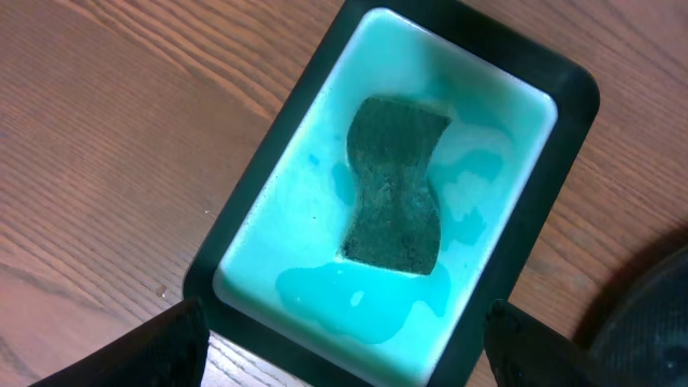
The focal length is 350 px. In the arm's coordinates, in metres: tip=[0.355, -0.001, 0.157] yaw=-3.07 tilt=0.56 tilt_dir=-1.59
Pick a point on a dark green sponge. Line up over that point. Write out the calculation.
Dark green sponge: pixel (397, 184)
Where the gripper would land: (332, 263)
Offset right in the picture ≈ 0.042 m
Offset up in the picture ≈ 0.055 m
Picture right, in the arm's axes = (cos(yaw), sin(yaw)) = (cos(-3.07), sin(-3.07)) = (-0.997, -0.072)
Picture up, in the arm's axes = (-sin(yaw), cos(yaw)) = (0.072, -0.997)
Move = offset right · picture right + offset up · picture up = 0.042 · (-0.997, -0.072) + 0.055 · (0.072, -0.997) = (-0.038, -0.058) m
New position = tip + move = (0.355, -0.001) + (-0.038, -0.058) = (0.317, -0.059) m
Length of the move = √((-0.038)² + (-0.058)²) = 0.069 m
Already lined up (within 0.02 m)? 0.069 ≥ 0.02, so no
